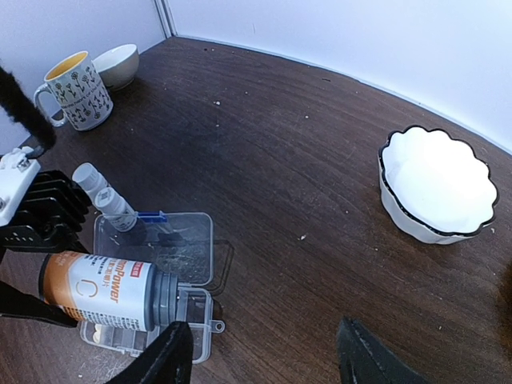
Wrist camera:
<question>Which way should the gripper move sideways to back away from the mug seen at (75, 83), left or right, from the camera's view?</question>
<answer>right</answer>
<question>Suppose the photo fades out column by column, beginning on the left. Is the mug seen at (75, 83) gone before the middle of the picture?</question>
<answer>yes</answer>
